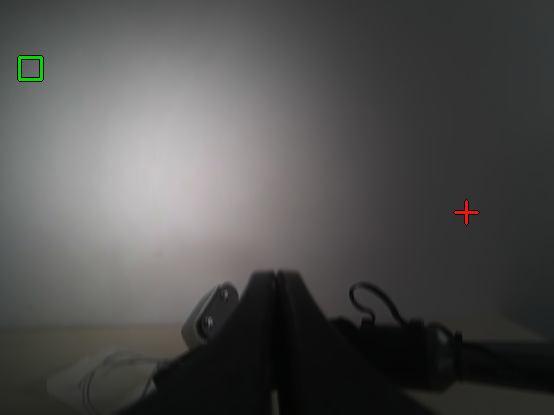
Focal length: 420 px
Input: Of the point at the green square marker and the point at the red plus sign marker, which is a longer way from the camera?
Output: the point at the red plus sign marker
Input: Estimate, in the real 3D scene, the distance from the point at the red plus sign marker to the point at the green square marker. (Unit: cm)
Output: 84.7 centimetres
